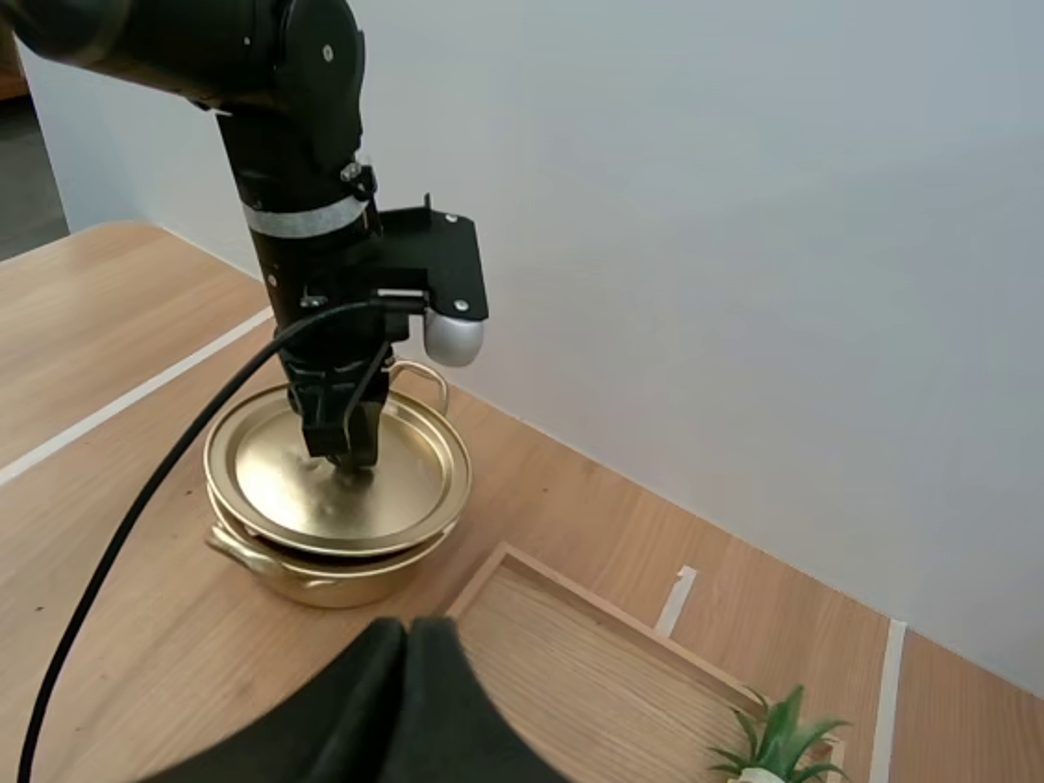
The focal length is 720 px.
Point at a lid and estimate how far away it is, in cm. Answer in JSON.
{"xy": [293, 498], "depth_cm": 44.3}
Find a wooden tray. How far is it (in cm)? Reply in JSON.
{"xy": [619, 704], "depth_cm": 46.0}
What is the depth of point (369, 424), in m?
0.416
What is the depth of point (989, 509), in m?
0.483
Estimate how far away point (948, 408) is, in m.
0.459
